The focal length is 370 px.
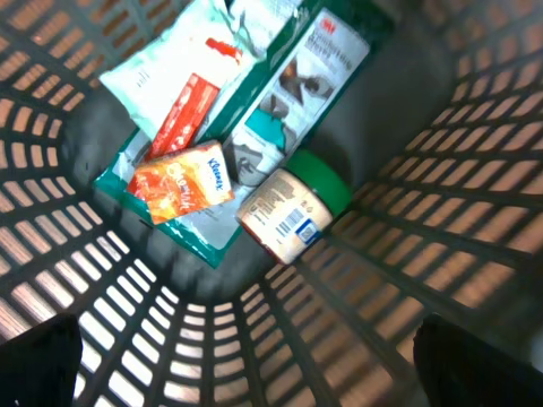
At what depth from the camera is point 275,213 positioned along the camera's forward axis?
0.973 feet

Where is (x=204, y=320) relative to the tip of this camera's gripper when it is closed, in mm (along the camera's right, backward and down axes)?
(-52, -225, 69)

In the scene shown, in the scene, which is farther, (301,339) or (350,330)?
(301,339)

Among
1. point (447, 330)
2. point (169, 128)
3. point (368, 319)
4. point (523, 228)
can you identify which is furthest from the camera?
point (169, 128)

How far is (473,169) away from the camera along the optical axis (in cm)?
25.5

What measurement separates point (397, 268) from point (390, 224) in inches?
2.00

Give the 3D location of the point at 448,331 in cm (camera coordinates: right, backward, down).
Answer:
(3.9, -8.3, 2.8)

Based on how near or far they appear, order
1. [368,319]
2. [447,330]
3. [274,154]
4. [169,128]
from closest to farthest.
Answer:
1. [447,330]
2. [368,319]
3. [169,128]
4. [274,154]

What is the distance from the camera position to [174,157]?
0.971ft

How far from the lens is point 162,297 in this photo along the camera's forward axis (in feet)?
1.016

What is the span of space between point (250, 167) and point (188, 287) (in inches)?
5.10

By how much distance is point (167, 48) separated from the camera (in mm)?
307

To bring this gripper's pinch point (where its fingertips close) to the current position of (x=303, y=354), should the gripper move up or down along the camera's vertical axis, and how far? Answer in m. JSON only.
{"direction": "down", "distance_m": 0.058}

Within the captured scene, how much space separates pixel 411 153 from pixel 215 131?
0.589 feet

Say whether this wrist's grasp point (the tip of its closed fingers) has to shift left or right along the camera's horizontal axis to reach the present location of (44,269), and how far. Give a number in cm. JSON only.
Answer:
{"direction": "left", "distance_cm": 13.0}

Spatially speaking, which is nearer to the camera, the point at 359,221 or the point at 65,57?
the point at 65,57

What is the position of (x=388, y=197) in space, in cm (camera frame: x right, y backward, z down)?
(9.5, -30.8, -0.5)

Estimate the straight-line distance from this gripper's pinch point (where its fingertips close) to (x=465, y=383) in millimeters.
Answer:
51

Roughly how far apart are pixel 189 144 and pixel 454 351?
0.282 meters

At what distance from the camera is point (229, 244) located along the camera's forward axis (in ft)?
1.156

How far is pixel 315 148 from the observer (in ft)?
1.178

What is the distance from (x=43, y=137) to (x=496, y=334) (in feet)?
1.081

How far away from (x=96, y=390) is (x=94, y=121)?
238 mm

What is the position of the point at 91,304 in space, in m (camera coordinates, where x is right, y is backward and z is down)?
(-0.115, -0.226, 0.065)

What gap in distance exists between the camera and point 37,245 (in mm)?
221

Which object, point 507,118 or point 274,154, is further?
point 274,154

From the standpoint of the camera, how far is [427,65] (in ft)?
1.213
